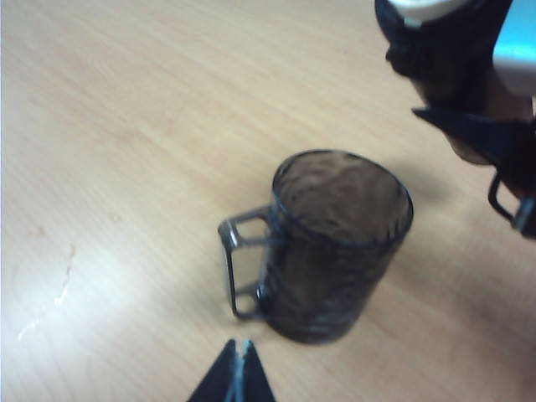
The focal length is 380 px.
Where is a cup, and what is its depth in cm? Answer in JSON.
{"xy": [335, 244], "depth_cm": 17.6}
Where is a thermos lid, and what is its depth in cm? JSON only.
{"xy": [445, 42], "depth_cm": 16.3}
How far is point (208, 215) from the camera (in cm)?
30.7
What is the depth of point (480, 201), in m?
0.37
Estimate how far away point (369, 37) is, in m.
0.69
